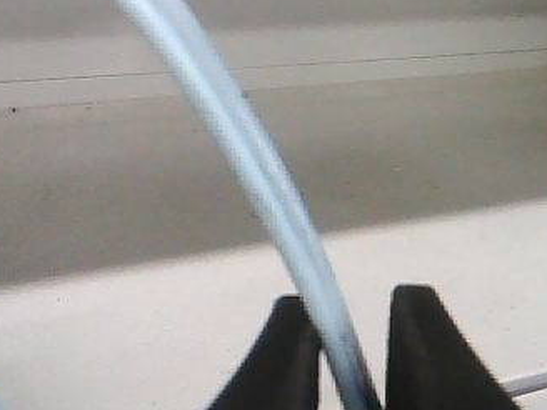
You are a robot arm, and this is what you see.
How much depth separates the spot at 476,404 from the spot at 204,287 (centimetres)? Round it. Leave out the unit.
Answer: 36
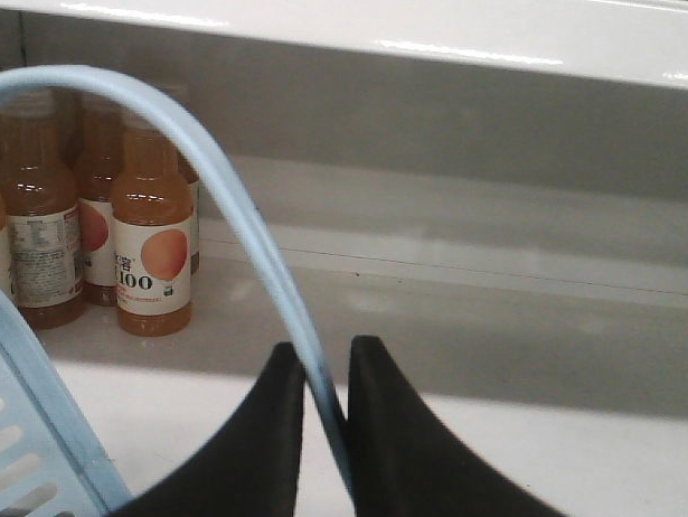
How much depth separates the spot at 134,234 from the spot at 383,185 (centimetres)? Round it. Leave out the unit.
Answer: 18
